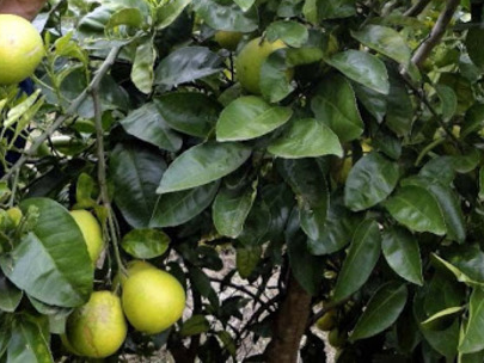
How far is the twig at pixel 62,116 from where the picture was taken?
about 984mm
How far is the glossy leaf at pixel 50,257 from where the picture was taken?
about 875mm
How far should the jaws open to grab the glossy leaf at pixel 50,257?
about 71mm
